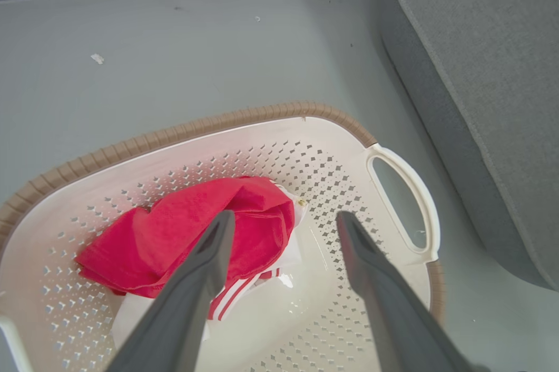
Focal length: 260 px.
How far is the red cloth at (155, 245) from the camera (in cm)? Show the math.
Real size ≈ 17.3 cm
Edge pixels: (77, 262), (294, 215)
Apparent size = sqrt((294 - 77)^2 + (262 - 215)^2) = 222 px
Depth = focal length * real size / apparent size = 260 * 17.3 / 222 = 20.3 cm
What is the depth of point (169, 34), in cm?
34.9
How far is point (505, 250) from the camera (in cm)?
36.4
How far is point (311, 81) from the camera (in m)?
0.42
